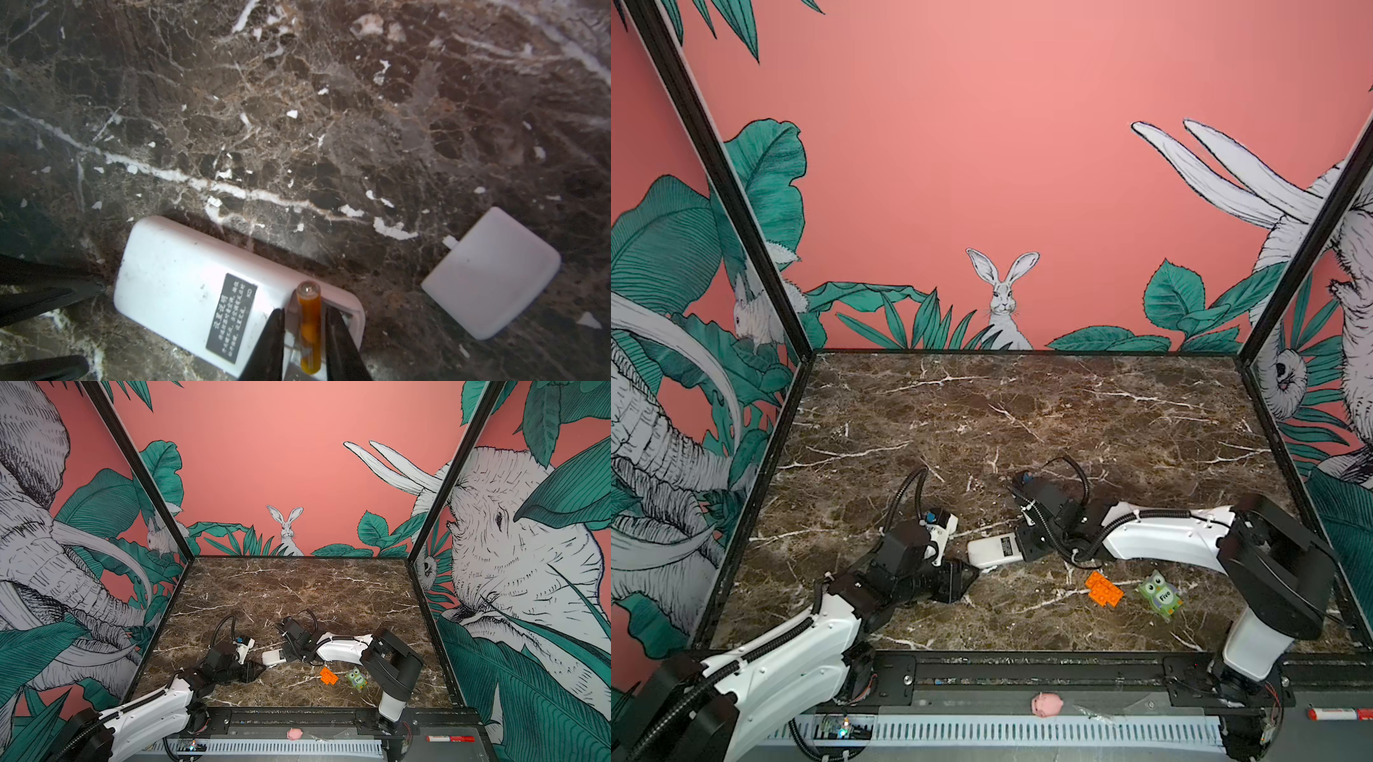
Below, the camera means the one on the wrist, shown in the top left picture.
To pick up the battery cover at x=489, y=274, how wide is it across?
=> About 4.9 centimeters across.
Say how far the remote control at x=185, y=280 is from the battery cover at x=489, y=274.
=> Around 14.5 centimeters, point to point.
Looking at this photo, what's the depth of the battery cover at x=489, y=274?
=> Somewhere near 9.4 centimeters.
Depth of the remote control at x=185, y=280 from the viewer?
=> Somewhere near 11.1 centimeters.
